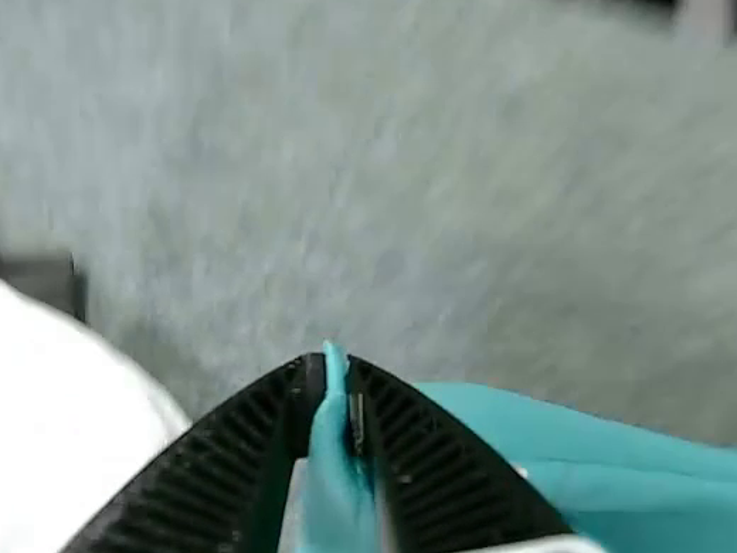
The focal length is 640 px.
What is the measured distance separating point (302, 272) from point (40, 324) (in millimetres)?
110

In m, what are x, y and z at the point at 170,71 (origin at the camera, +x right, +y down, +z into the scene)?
(-0.097, -0.100, 0.313)

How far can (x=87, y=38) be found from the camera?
1.034ft

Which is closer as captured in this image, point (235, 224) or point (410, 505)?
point (410, 505)

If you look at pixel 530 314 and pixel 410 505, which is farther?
pixel 530 314

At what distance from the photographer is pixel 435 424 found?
0.353 ft

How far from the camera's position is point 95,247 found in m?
0.293

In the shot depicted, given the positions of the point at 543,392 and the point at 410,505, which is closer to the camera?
the point at 410,505

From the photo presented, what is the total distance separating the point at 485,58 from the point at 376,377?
0.820 ft

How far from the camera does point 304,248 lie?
299mm

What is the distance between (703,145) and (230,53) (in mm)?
239

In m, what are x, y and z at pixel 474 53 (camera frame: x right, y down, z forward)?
(0.054, -0.113, 0.327)

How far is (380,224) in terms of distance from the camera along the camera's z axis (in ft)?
0.997

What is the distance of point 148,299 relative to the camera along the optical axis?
29.0 cm

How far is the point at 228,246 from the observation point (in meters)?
0.298

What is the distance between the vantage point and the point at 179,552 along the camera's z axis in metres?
0.080

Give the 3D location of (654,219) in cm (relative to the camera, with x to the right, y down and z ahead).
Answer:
(13.8, -2.8, 31.5)

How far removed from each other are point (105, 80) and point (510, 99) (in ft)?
0.653

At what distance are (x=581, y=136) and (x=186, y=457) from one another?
0.278 metres

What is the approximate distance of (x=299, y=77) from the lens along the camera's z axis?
31.8 cm

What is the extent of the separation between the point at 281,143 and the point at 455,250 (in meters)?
0.098
